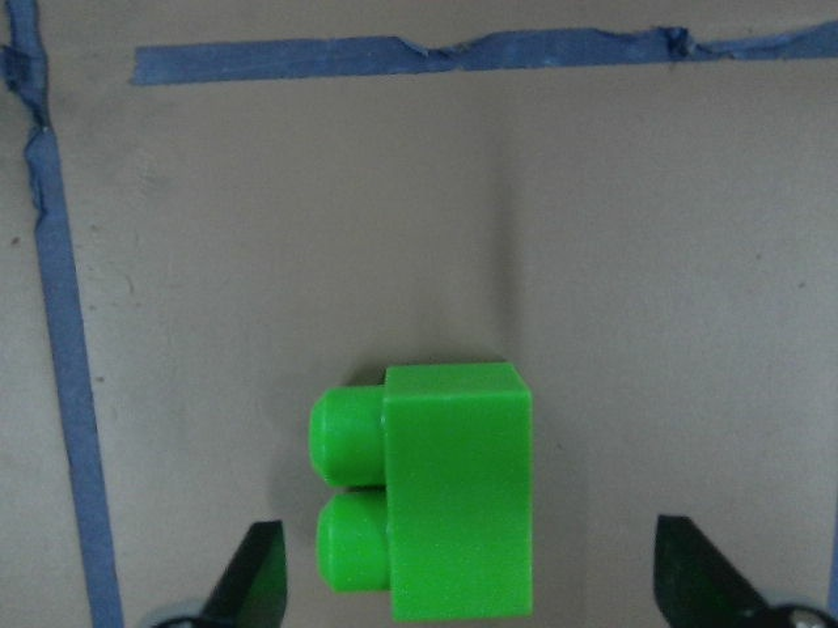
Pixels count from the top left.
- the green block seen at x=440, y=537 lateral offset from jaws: left: 0.7 cm
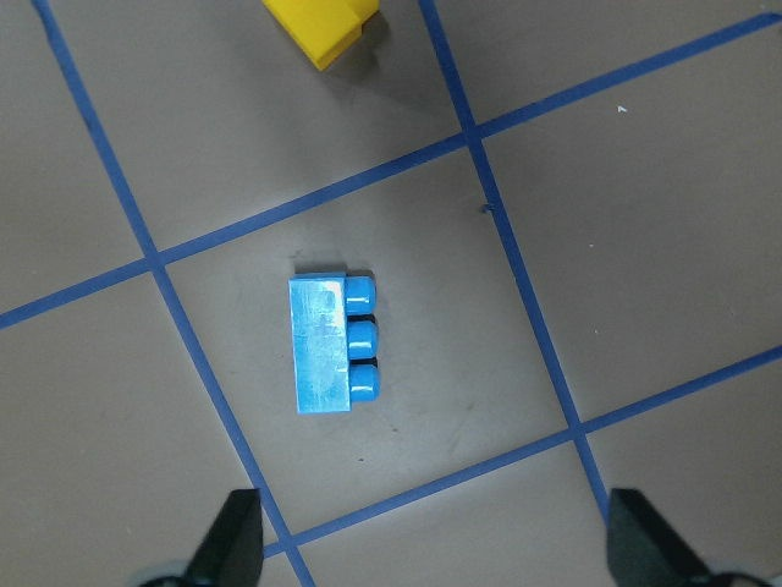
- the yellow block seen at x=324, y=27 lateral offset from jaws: left: 5.7 cm
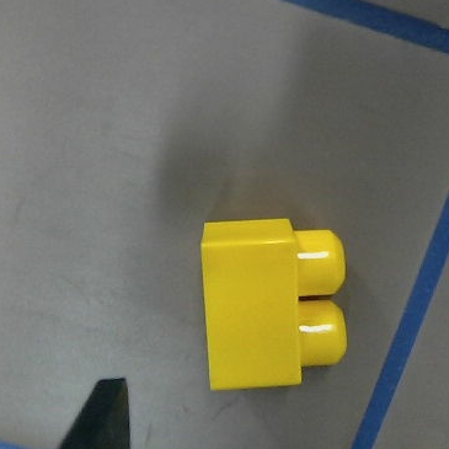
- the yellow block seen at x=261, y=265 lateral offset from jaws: left: 1.3 cm
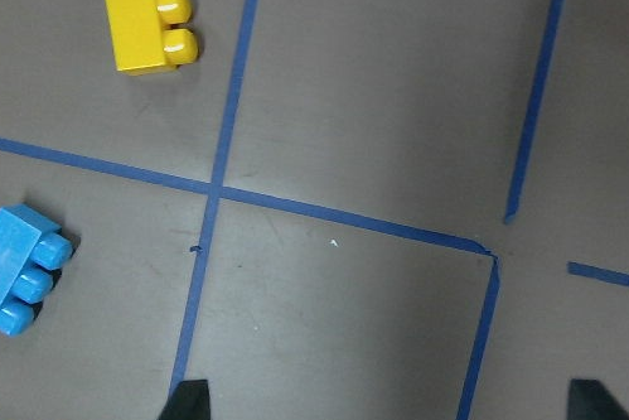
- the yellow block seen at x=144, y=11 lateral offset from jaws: left: 16.8 cm
